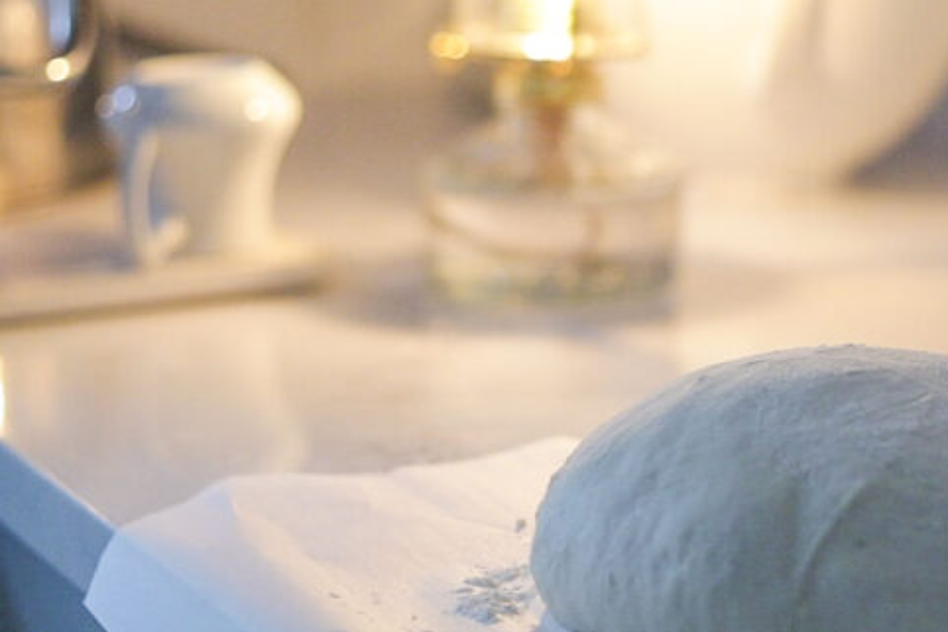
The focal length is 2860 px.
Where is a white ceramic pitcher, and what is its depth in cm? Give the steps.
Location: (199, 152)
Edge pixels: (179, 256), (219, 56)
Size in the image = √((219 - 179)² + (256 - 56)²) = 204 px
True size ≈ 11.1 cm
Distance from the camera = focal length · true size / size in the image = 2860 · 11.1 / 204 = 155.6 cm
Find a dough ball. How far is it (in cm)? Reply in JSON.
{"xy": [874, 530], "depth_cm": 94.7}
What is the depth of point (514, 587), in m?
1.022
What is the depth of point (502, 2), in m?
1.570
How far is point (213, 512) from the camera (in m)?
1.075
